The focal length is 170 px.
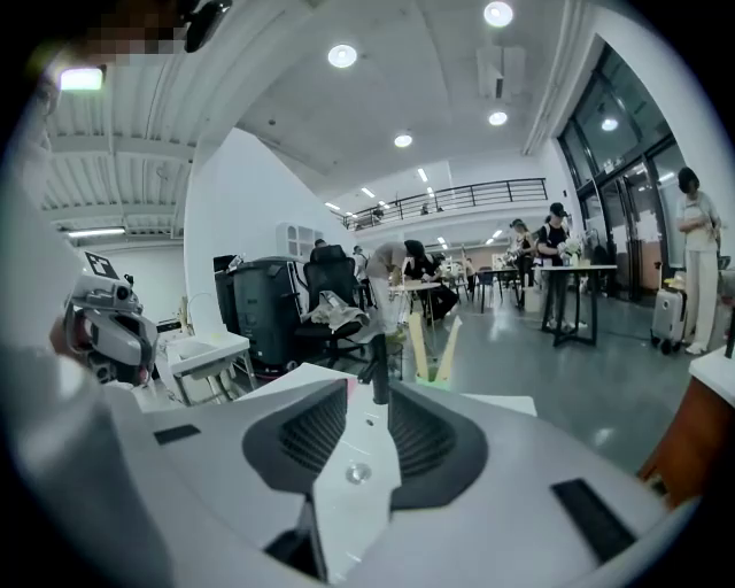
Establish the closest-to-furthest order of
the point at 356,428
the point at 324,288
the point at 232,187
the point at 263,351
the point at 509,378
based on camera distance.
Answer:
the point at 356,428, the point at 509,378, the point at 263,351, the point at 324,288, the point at 232,187

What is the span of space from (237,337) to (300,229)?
8.264 feet

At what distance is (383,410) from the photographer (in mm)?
362

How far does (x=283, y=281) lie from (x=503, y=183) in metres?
6.691

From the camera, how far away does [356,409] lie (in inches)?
14.77

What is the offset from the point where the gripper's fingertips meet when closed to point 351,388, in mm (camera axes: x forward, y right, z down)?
(346, -44, 204)

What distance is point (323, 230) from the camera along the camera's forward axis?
147.98 inches

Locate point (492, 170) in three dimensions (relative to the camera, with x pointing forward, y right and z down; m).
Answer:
(4.292, 4.047, -4.210)

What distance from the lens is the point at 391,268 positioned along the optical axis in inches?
81.11

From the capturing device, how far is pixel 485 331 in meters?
1.913

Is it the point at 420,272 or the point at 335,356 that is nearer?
the point at 335,356

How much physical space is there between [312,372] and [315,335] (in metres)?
0.668

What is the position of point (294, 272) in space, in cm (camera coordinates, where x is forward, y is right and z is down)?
(155.4, -71.4, -23.1)

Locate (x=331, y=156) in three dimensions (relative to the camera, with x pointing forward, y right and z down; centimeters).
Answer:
(544.5, -147.0, -532.8)

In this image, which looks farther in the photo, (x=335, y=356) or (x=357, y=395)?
(x=335, y=356)

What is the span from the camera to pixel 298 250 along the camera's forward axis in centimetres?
289.8

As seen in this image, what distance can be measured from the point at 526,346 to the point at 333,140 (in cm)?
731.5

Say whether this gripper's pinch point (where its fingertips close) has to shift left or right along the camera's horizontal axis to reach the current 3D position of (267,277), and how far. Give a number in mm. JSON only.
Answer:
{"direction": "left", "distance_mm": 828}

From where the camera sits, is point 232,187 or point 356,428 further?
point 232,187

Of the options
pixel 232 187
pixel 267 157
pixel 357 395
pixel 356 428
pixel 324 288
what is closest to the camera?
pixel 356 428

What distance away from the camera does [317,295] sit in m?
1.622

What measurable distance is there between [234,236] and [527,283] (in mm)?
4542

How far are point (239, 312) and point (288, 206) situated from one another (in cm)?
243.2

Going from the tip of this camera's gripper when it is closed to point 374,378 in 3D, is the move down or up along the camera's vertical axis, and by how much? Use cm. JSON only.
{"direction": "down", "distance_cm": 13.3}

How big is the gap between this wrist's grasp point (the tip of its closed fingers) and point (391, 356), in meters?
1.167

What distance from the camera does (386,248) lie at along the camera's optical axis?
2036 millimetres

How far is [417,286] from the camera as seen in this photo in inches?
57.40
